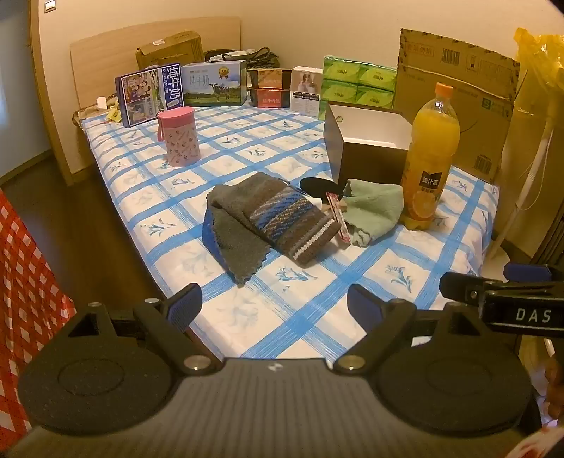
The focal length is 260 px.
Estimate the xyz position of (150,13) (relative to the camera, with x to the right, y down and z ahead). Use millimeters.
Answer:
(-870, -1462, 1237)

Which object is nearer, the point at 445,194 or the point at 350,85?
the point at 445,194

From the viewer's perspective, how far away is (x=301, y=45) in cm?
146.2

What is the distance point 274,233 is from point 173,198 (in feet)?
0.82

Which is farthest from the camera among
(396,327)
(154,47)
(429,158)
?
(154,47)

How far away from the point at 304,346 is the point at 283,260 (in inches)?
5.68

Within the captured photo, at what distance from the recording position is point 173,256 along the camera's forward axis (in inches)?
15.54

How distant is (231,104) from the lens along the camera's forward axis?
42.23 inches

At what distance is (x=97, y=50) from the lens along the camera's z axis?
3.685ft

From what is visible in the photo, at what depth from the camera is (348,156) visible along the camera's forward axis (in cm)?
48.4

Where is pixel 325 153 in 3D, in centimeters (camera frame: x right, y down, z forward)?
(13.7, -19.1, 69.6)

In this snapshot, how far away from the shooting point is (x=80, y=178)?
1.53 m

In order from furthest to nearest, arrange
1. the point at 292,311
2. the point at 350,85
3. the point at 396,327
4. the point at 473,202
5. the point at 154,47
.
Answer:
the point at 154,47 > the point at 350,85 > the point at 473,202 > the point at 292,311 > the point at 396,327

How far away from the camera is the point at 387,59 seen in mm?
1124

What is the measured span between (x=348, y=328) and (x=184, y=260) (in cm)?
25.9

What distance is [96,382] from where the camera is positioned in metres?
0.04

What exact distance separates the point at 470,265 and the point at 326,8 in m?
1.60

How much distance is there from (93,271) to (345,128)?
1244 millimetres

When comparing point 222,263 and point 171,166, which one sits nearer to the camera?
point 222,263

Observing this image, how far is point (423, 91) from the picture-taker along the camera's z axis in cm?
65.6

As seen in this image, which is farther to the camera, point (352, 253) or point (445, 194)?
point (445, 194)

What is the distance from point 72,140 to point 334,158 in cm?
177.8

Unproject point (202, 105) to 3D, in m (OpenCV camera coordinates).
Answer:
(-0.330, -0.537, 1.083)
